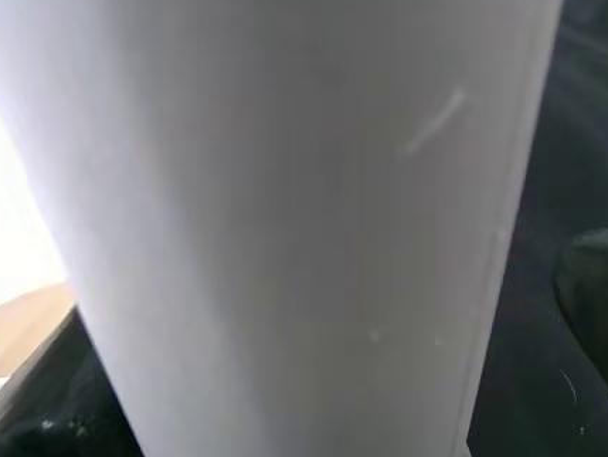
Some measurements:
**Question:** How far apart are pixel (116, 426) and the leg at (304, 153) in real space, point to point? Use a full sentence.
**Answer:** The segment joining pixel (116, 426) and the leg at (304, 153) has a length of 3.8 cm.

**Question:** What's the z-distance of the leg at (304, 153) from the camera? Use a full sentence.
**Answer:** The leg at (304, 153) lies at roughly 4.5 cm from the camera.

**Question:** Can you estimate how far pixel (312, 215) is from pixel (148, 443)? Use a full sentence.
**Answer:** A string stretched from pixel (148, 443) to pixel (312, 215) would measure 3.6 cm.

**Question:** What is the Euclidean distance between pixel (255, 48) and pixel (179, 452)? Use a full sentence.
**Answer:** Pixel (255, 48) and pixel (179, 452) sit about 4.4 cm from each other.

**Question:** Given pixel (179, 452) and pixel (255, 48), return the one closer to the camera. Use a full sentence.
**Answer:** Checking pixel (179, 452) against pixel (255, 48), the one with less depth is pixel (255, 48).

